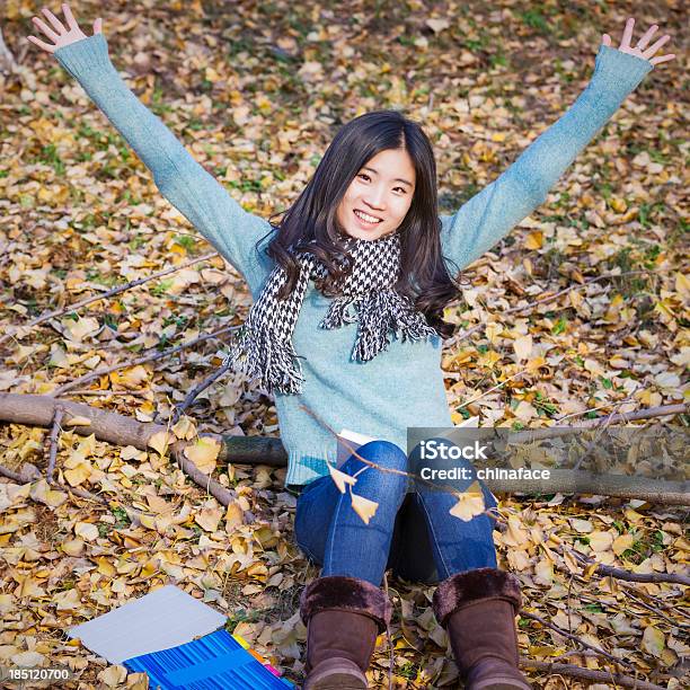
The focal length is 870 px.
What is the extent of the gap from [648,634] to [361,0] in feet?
20.9

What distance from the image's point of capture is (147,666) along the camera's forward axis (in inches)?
100

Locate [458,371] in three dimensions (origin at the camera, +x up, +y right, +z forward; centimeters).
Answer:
(-12, 53, 408)

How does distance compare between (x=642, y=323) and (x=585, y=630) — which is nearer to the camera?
(x=585, y=630)

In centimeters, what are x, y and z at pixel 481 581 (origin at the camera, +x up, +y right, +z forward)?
(-65, 38, 239)

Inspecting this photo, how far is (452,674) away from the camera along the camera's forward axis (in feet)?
8.49

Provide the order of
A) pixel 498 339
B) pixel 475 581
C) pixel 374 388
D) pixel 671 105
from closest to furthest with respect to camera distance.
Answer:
pixel 475 581, pixel 374 388, pixel 498 339, pixel 671 105

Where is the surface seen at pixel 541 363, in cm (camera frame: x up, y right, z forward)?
(-9, 91, 403)

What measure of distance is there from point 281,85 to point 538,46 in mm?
2263

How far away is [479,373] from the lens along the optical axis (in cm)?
406

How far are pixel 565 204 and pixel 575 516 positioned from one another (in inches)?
105

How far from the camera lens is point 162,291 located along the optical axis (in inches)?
181

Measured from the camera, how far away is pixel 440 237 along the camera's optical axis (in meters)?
3.07

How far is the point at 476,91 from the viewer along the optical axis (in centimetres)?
674

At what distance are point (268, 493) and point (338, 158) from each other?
1348mm

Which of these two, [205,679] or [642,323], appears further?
[642,323]

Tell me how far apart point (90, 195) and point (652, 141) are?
153 inches

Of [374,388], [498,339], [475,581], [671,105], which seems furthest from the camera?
[671,105]

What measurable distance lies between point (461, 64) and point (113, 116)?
15.7 ft

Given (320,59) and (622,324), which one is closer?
(622,324)

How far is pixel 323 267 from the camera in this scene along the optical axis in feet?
9.59

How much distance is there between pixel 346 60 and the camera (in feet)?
23.1

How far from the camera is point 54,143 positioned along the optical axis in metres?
5.77
